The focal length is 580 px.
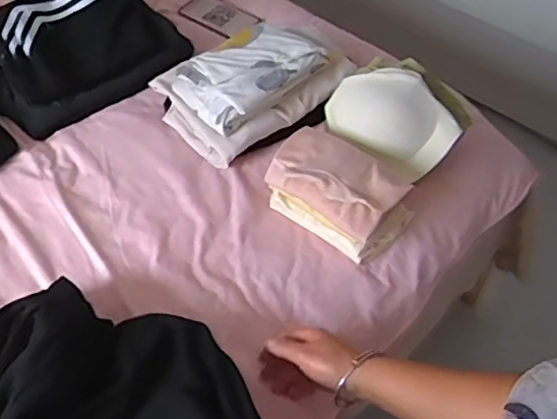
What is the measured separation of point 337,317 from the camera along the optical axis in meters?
0.721

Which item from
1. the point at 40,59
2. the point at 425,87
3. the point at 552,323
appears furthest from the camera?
the point at 552,323

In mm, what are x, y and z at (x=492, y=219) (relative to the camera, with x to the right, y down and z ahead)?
(323, 15, 874)

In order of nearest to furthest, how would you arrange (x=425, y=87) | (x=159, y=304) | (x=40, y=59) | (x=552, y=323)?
(x=159, y=304) < (x=425, y=87) < (x=40, y=59) < (x=552, y=323)

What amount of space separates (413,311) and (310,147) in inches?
10.29

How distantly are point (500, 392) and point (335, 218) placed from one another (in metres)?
0.308

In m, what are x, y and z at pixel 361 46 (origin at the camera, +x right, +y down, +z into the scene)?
(0.145, -0.286, 1.013)

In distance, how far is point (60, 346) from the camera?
586 millimetres

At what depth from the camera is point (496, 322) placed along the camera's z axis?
1.296m

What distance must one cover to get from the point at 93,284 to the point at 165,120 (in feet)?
0.990

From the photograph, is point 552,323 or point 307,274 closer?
point 307,274

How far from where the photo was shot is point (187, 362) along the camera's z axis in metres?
0.607

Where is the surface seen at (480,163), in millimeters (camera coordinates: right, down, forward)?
(303, -69, 869)

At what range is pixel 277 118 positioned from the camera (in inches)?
35.07

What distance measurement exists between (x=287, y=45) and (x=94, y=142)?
0.341 metres

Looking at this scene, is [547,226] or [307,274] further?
[547,226]

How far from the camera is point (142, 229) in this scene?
2.648 feet

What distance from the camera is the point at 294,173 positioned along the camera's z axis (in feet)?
2.583

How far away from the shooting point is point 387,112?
82.5cm

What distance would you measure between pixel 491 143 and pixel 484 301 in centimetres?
60.3

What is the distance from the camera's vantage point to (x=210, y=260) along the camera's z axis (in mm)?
773

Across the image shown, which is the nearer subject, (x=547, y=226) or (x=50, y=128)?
(x=50, y=128)

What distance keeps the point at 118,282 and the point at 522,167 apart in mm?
651
